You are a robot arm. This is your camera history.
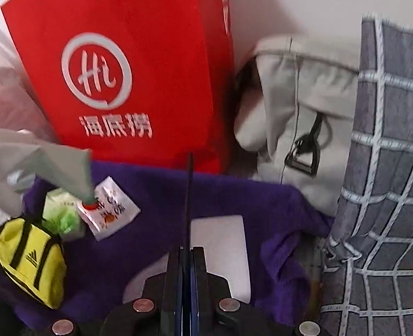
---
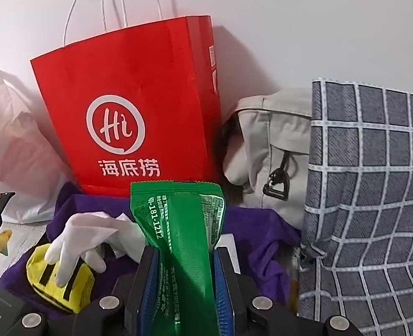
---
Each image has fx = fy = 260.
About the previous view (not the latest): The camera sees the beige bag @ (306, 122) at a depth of 224 millimetres.
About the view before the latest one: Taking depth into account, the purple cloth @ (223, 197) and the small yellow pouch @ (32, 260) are 219 millimetres apart.
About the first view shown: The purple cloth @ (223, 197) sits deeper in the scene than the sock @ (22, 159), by 117 millimetres.
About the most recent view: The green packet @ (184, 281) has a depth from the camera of 106 millimetres.
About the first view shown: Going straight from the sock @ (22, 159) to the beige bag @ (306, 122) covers 238 millimetres.
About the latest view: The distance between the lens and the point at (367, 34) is 295 millimetres.
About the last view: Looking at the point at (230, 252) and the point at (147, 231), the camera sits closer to the point at (147, 231).
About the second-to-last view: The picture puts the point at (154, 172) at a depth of 288 millimetres.
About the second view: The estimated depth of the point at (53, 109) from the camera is 313 millimetres.
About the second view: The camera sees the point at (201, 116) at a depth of 292 millimetres.
